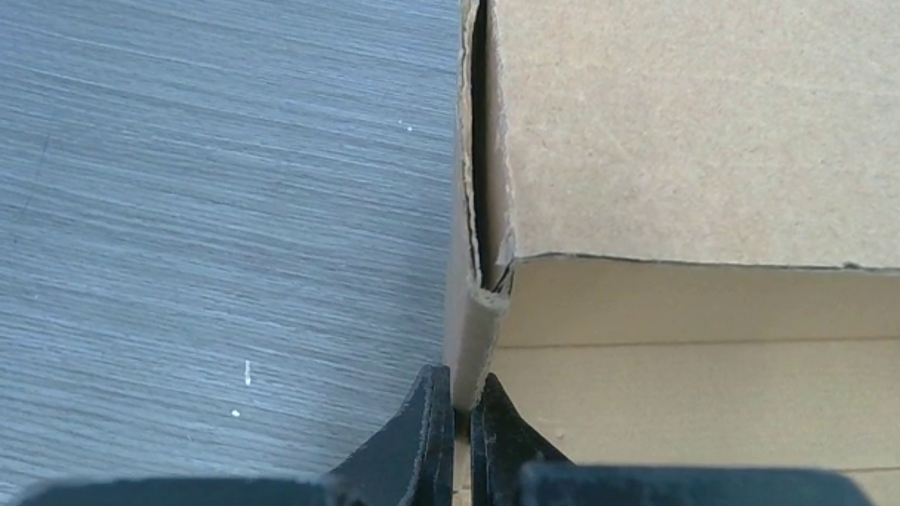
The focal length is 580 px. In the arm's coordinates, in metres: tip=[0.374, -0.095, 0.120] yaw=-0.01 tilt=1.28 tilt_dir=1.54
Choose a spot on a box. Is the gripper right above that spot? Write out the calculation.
Box: pixel (626, 89)
Spot straight below the gripper: (462, 386)
Gap right in the picture ≈ 0.037 m
Gap up in the picture ≈ 0.064 m
Picture right, in the arm's axes = (cos(yaw), sin(yaw)) = (cos(-0.01), sin(-0.01)) = (1.000, -0.010)
Picture up, in the arm's axes = (-sin(yaw), cos(yaw)) = (0.010, 1.000)
Move = gap right × picture right + gap up × picture up = 0.037 × (1.000, -0.010) + 0.064 × (0.010, 1.000) = (0.038, 0.064) m
Goal = tip + move = (0.374, -0.095) + (0.038, 0.064) = (0.412, -0.031) m
Distance to move = √(0.038² + 0.064²) = 0.074 m
Lined up (within 0.02 m)? 0.074 ≥ 0.02, so no
